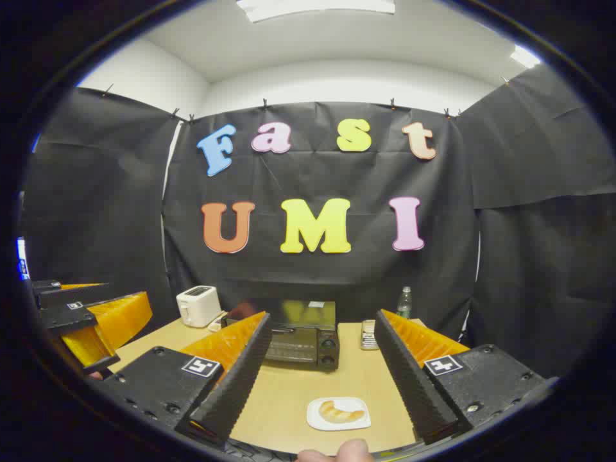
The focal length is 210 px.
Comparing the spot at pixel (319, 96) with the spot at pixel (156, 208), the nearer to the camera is the spot at pixel (156, 208).
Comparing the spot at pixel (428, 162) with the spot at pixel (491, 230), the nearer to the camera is the spot at pixel (491, 230).
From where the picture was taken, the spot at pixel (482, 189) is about 845 millimeters away.
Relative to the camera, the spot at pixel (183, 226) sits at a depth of 995 millimeters.
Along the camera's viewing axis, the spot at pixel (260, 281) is 1018 millimeters out.
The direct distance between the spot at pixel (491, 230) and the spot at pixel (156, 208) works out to 1813 millimeters.
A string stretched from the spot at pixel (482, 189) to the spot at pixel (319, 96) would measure 1249 millimeters.
